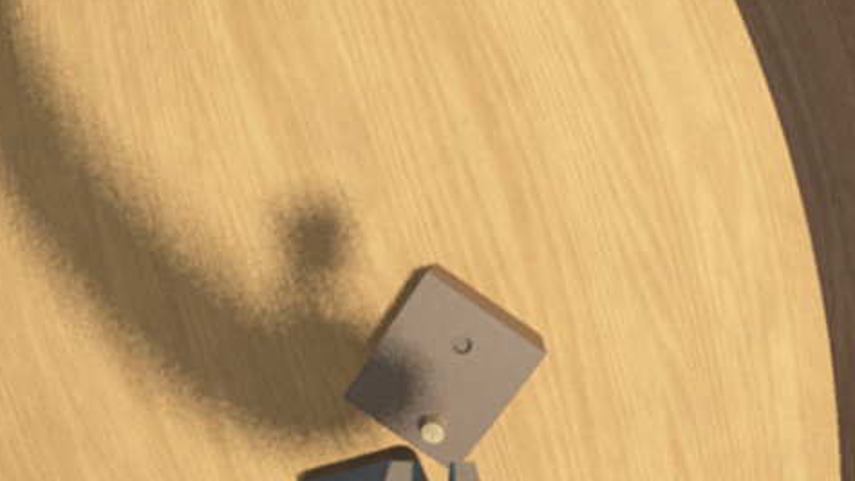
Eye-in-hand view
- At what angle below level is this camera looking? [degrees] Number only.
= 81
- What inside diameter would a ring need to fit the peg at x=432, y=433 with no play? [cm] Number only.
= 1.1
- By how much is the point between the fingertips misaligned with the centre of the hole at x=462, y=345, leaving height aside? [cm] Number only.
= 0.7
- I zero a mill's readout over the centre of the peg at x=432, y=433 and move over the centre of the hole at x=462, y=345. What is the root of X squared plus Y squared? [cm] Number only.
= 4.3
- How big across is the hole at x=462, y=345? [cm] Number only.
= 0.9
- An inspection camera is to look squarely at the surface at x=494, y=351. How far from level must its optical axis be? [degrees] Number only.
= 90
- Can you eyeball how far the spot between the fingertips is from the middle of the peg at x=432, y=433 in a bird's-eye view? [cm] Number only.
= 4.0
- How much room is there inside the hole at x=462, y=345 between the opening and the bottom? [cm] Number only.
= 0.6
